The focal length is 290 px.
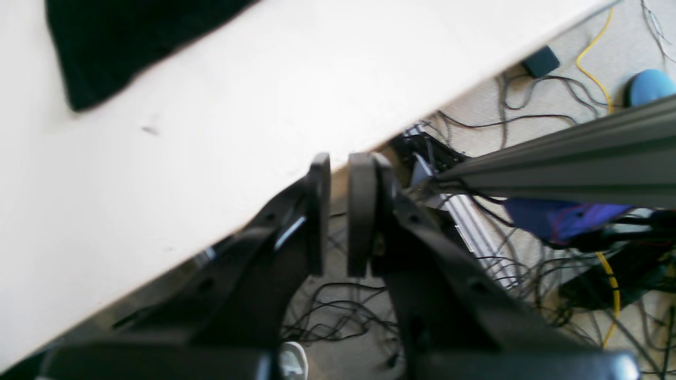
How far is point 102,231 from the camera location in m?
0.234

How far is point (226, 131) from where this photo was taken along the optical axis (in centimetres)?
21.3

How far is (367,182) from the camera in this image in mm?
97

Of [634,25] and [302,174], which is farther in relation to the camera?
[634,25]

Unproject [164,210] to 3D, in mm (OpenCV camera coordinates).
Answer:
(-140, 13, 224)

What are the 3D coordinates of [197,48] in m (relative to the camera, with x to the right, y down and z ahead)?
(-0.110, -0.109, 0.214)

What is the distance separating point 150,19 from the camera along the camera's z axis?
214mm

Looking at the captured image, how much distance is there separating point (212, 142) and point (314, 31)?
4.31 inches

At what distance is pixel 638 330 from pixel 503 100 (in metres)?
0.853

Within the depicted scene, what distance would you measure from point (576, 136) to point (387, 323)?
2.908 feet

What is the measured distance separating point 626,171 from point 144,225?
0.356 m

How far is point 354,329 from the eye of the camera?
994mm

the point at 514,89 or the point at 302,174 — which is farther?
the point at 514,89

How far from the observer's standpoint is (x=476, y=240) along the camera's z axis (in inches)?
37.09

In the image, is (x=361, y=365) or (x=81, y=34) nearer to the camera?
(x=81, y=34)

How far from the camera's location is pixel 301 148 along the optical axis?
0.670 feet

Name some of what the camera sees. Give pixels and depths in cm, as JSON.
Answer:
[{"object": "aluminium rail", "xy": [560, 168], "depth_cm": 26.2}]

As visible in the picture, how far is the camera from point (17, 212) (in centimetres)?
24.9
